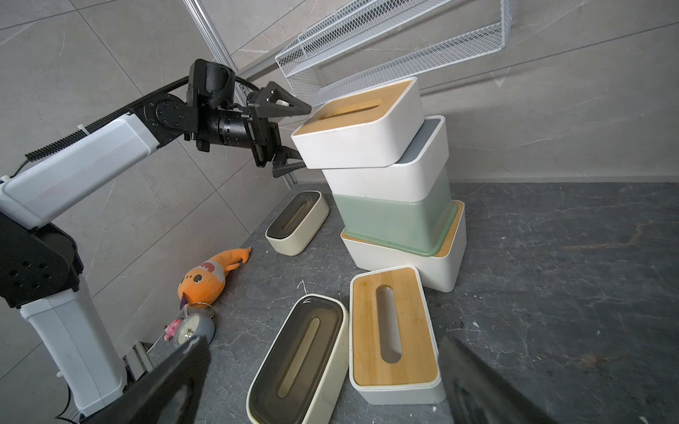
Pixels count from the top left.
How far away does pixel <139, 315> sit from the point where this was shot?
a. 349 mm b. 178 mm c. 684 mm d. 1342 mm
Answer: c
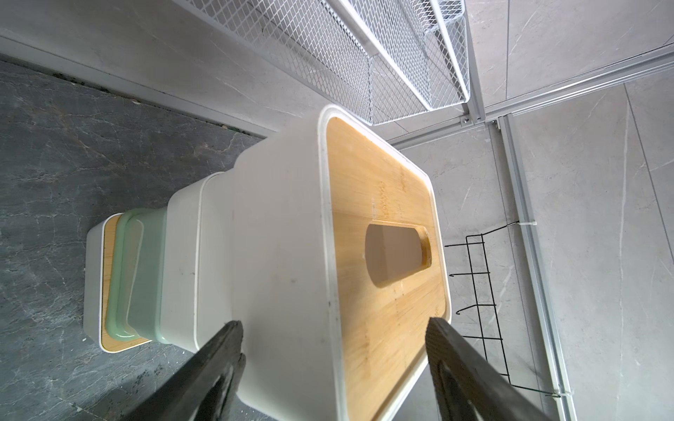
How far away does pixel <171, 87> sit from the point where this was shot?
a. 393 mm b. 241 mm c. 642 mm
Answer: a
